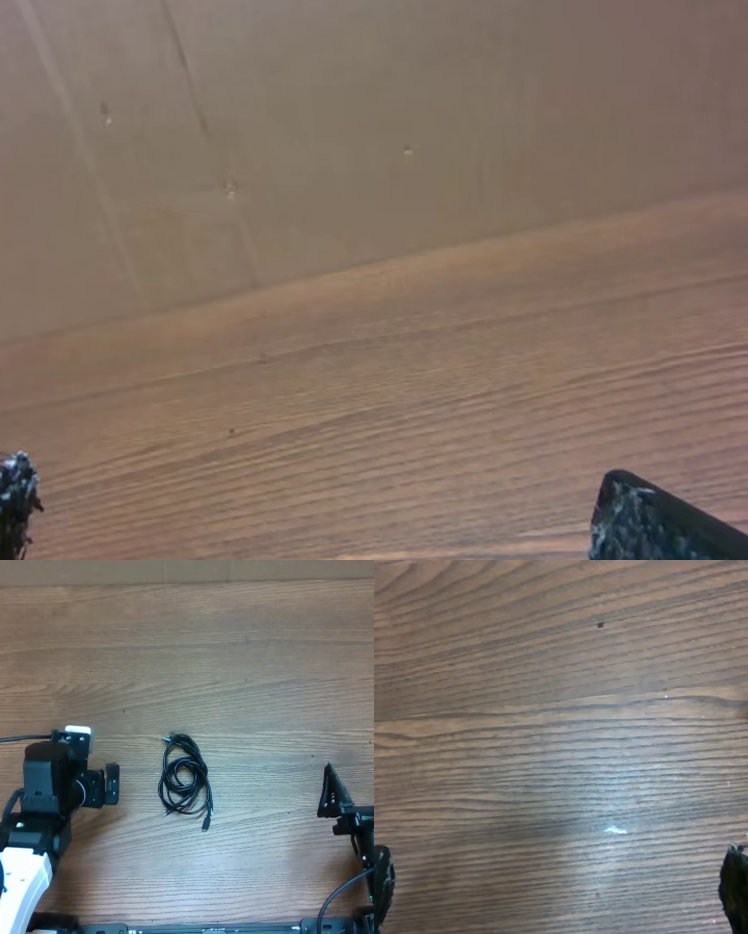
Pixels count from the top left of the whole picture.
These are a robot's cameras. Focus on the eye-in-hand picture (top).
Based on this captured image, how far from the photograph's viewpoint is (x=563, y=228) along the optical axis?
61.0cm

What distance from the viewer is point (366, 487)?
13.56 inches

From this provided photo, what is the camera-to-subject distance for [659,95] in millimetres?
574

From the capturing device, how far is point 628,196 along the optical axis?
61.3 cm

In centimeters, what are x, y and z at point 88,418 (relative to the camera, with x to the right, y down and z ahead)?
(-25.0, 12.2, 47.9)

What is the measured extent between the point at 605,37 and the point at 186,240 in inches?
18.38

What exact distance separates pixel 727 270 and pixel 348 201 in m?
0.34

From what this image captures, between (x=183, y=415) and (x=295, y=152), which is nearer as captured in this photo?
(x=183, y=415)

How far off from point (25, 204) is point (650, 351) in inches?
24.65

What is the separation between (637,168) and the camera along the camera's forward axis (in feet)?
1.98

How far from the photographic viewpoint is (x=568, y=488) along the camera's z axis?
0.32m

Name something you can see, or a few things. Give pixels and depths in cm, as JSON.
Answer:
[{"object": "brown wall", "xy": [287, 116], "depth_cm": 57.7}]

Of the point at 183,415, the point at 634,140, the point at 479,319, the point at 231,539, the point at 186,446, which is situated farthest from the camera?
the point at 634,140

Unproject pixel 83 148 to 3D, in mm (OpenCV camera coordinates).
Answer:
(-310, -141, 585)

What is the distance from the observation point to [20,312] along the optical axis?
663 millimetres

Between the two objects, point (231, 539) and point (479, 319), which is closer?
point (231, 539)

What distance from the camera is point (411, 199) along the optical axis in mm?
613

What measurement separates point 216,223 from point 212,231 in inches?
0.45
